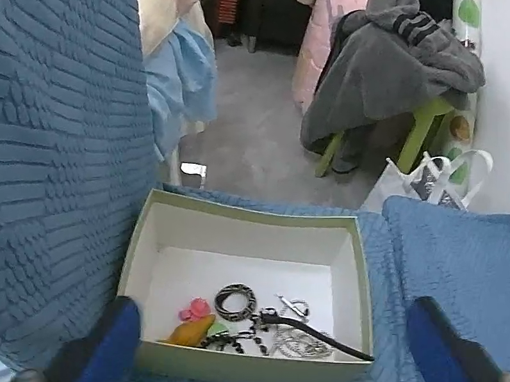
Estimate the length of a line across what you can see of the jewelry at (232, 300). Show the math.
Physical size: about 4.8 cm
Edges: (221, 289), (249, 316)
Size in pixels = sqrt((249 - 221)^2 + (316 - 289)^2) = 39 px
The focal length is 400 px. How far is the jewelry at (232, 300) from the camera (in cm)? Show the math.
Distance from the camera = focal length * physical size / size in pixels = 400 * 4.8 / 39 = 49.2 cm
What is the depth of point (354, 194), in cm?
124.4
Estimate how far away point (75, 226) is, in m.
0.288
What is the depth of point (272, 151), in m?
1.313
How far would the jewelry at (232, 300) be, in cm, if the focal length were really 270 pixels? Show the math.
Distance from the camera = focal length * physical size / size in pixels = 270 * 4.8 / 39 = 33.2 cm
